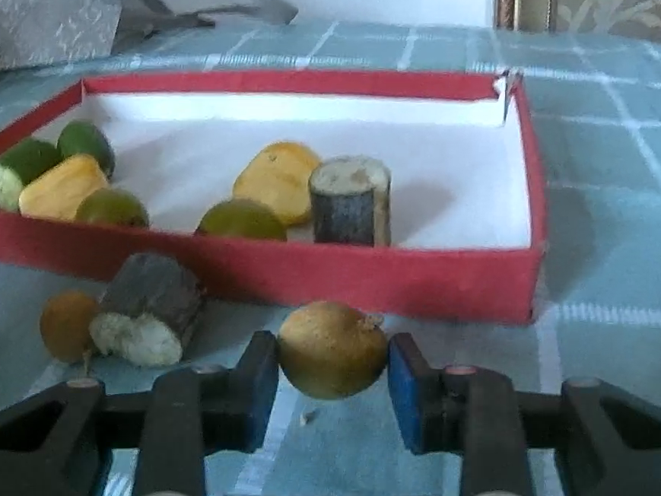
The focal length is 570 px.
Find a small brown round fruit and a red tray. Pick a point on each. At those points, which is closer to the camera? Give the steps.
Small brown round fruit: at (332, 348), depth ≈ 13.4 cm
Red tray: at (394, 278), depth ≈ 20.1 cm
Depths: 13.4 < 20.1
Answer: small brown round fruit
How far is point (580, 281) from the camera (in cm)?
22.6
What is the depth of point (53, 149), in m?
0.309
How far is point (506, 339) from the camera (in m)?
0.201
